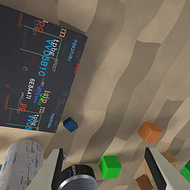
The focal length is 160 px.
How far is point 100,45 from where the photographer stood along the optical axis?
0.24m

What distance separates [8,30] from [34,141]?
0.19 metres

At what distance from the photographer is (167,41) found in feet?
0.87

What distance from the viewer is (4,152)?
28.5cm

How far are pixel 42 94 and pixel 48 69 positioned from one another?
0.04 m

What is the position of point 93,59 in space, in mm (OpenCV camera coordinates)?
(-4, -57, 246)

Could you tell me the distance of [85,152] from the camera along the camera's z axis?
337 mm

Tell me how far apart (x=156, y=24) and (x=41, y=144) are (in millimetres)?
292

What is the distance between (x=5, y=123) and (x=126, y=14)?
24.2cm

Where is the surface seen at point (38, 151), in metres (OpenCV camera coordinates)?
(-0.100, 0.100, 0.273)

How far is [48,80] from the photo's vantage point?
21.9 cm

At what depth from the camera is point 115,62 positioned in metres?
0.26

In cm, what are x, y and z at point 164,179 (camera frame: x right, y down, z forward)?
(4.1, 4.9, 9.3)

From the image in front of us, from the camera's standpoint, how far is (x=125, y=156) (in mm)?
376

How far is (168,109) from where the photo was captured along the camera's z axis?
33.9 centimetres

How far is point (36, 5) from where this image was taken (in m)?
0.20

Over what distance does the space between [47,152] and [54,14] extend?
25.0 centimetres
